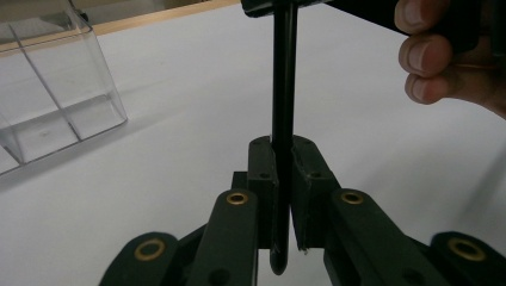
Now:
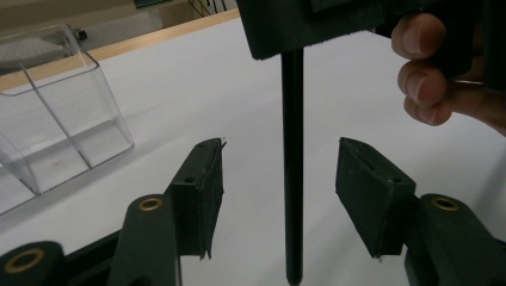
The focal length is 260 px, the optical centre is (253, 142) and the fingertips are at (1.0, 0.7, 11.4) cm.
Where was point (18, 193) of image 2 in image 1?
[1, 162]
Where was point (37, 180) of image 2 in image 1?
[23, 149]
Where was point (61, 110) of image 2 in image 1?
[54, 81]
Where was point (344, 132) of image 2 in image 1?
[344, 121]
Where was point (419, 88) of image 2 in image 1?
[422, 55]
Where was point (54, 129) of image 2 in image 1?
[45, 100]
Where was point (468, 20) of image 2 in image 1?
out of view
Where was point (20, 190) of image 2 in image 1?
[4, 158]
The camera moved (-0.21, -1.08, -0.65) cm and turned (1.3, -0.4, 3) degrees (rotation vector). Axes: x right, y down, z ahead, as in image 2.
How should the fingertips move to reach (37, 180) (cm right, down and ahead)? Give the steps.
In image 1: (23, 149)
Lens distortion: small
Corrected for the turn = (23, 149) rotated by (-1.3, 0.4, -3) degrees = (27, 167)
Parallax in y = 167 - 180 = -13 px
Pixels from centre = 167 - 142 = 25 px
Depth = (focal length * move down - pixels from centre * move ahead) / parallax = (260 * (-1.08) - 25 * (-0.65)) / (-13) = (-280.8 - (-16.25)) / (-13) = -264.55 / (-13) = 20.4 cm
Right of the camera ~ -17.2 cm
Down from the camera ~ 3.0 cm
Offset = (right, down, depth) - fingertips = (-17.2, 3.0, 20.4) - (1.0, 0.7, 11.4) = (-18.2, 2.3, 9.0) cm
Between the fingers? no
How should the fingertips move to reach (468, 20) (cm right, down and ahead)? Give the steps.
In image 1: out of view, so can't triangulate
Estimated depth ~ 10.7 cm
Right of the camera = (x - centre x) * depth / focal length = (468 - 253) * 10.7 / 260 = 8.8 cm
Down from the camera = (y - centre y) * depth / focal length = (20 - 142) * 10.7 / 260 = -5.0 cm
Offset = (right, down, depth) - fingertips = (8.8, -5.0, 10.7) - (1.0, 0.7, 11.4) = (7.8, -5.7, -0.7) cm
Between the fingers? no
